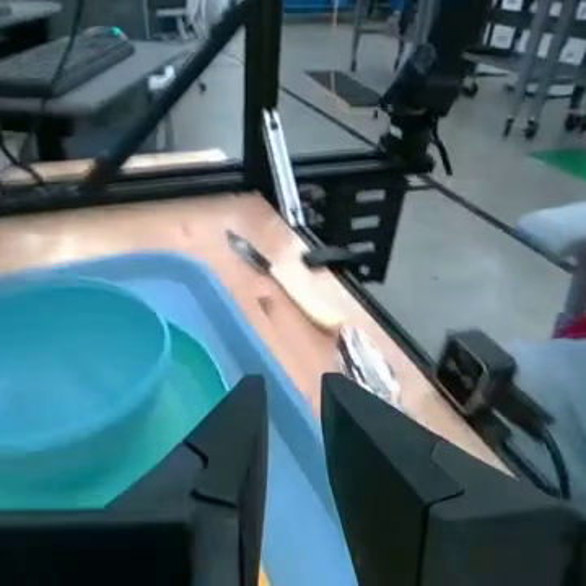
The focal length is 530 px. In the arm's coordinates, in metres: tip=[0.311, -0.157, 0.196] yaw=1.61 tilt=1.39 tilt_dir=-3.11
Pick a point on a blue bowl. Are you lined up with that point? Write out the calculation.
Blue bowl: at (26, 380)
Where the gripper would land, going straight down: below the picture
Offset right in the picture ~ -0.145 m
Offset up in the picture ~ 0.190 m
Picture right, in the arm's axes = (cos(yaw), sin(yaw)) = (cos(1.61), sin(1.61)) = (-0.039, 0.999)
Picture up, in the arm's axes = (-sin(yaw), cos(yaw)) = (-0.999, -0.039)
Move = offset right * picture right + offset up * picture up = -0.145 * (-0.039, 0.999) + 0.190 * (-0.999, -0.039) = (-0.184, -0.152) m
Goal = tip + move = (0.311, -0.157) + (-0.184, -0.152) = (0.127, -0.309) m
Distance to move = sqrt((-0.184)**2 + (-0.152)**2) = 0.239 m
Lined up (within 0.02 m)? 0.239 >= 0.02, so no
